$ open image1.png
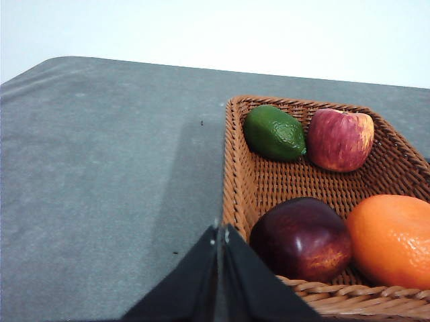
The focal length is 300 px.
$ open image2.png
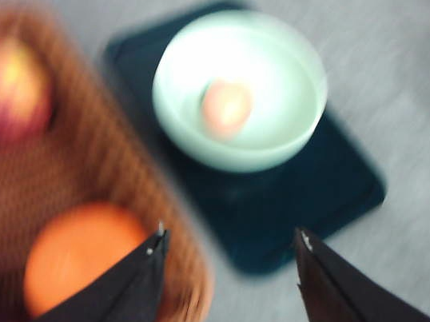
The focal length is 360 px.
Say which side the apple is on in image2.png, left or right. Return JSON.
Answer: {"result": "left"}
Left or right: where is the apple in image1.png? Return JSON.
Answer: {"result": "right"}
